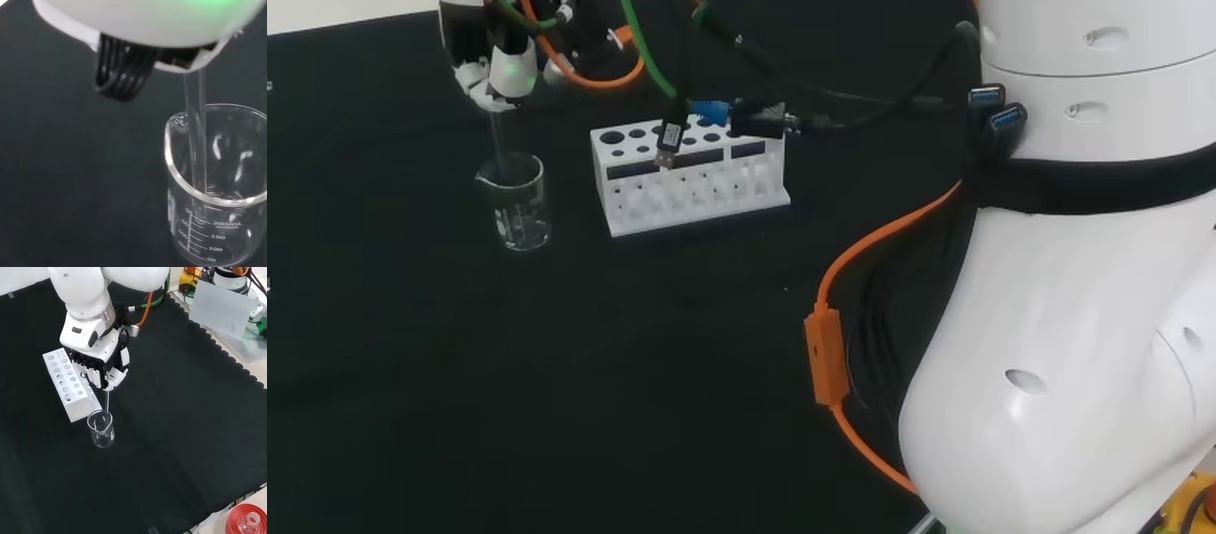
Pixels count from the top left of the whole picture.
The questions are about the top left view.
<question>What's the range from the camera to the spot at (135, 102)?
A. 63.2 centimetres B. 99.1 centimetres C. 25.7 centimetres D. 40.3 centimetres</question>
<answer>D</answer>
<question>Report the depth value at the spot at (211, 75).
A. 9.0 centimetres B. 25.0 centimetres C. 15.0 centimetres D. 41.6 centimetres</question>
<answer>D</answer>
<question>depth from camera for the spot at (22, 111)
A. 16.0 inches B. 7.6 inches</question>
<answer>A</answer>
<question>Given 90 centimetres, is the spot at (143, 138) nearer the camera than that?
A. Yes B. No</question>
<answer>A</answer>
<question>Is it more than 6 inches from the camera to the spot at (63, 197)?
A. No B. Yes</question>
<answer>B</answer>
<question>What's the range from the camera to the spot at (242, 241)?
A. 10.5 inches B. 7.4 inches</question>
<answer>A</answer>
